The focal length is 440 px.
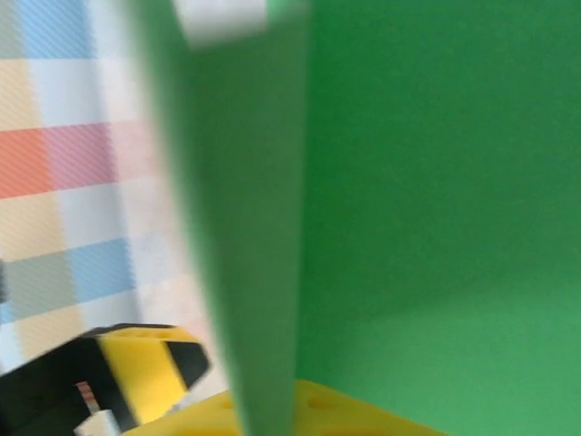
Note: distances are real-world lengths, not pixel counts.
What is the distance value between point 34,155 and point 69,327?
25.7cm

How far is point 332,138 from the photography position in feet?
0.28

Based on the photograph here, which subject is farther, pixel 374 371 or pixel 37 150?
pixel 37 150

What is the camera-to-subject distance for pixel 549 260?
4.08 inches

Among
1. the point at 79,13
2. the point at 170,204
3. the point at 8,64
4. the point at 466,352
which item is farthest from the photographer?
the point at 79,13

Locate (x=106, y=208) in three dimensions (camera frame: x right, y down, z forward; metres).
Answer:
(-0.274, -0.015, 0.639)

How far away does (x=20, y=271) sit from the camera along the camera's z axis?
58.4 cm

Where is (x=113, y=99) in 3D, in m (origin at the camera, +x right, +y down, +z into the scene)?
(-0.211, -0.141, 0.515)

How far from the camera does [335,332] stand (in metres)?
0.10

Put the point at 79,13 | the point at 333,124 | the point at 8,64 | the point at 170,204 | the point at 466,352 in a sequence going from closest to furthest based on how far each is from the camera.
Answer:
the point at 333,124 < the point at 466,352 < the point at 170,204 < the point at 8,64 < the point at 79,13

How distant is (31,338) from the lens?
0.61m

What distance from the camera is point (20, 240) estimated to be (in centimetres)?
57.8

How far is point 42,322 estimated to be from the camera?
2.007 feet

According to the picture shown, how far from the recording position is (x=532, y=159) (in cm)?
9.6

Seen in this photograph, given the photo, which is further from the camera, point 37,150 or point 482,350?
point 37,150

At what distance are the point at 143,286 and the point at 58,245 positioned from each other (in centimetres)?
14.9

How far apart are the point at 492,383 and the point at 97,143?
0.62m

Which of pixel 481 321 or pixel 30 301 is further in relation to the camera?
pixel 30 301

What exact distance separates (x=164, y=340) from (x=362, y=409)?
0.545ft

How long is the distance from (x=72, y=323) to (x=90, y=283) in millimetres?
66

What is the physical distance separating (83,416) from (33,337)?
0.47m

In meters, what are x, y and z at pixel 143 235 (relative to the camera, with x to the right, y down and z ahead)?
(-0.178, 0.022, 0.520)

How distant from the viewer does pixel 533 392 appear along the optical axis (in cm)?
11.4
